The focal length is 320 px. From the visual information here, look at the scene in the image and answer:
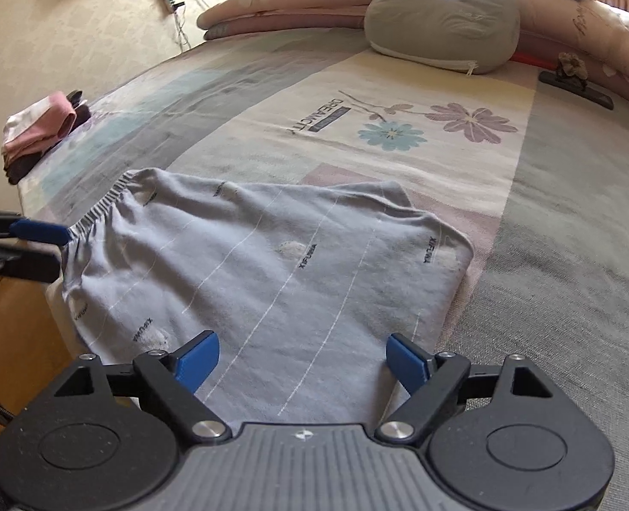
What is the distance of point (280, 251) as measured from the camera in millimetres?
215

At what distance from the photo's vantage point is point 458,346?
0.520 ft

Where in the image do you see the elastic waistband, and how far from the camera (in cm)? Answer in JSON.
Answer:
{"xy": [100, 205], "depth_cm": 26.7}

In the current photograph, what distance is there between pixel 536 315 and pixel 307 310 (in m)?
0.14

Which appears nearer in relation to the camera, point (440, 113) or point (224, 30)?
point (440, 113)

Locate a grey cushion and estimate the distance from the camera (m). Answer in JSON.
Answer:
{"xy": [443, 21], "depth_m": 0.419}

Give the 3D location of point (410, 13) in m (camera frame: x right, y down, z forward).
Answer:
(0.184, -0.458, 0.454)

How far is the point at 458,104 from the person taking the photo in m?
0.36

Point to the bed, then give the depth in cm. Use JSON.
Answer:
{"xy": [550, 235], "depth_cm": 19.8}

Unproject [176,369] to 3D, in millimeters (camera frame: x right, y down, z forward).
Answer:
(-46, 38, 96)

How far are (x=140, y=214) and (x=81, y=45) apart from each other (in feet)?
5.41

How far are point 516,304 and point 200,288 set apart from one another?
0.20 meters

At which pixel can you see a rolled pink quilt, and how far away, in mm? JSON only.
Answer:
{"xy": [271, 13], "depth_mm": 846}

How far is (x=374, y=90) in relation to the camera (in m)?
0.41

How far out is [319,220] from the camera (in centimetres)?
22.5

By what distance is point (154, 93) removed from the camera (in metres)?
0.62

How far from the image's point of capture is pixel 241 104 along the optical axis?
43.1 centimetres

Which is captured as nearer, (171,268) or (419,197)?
(171,268)

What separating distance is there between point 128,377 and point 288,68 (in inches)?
23.33

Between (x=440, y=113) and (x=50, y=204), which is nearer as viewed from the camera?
(x=440, y=113)

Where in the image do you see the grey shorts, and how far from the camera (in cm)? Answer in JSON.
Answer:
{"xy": [271, 269], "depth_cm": 20.6}

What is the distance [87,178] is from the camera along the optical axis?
401 millimetres
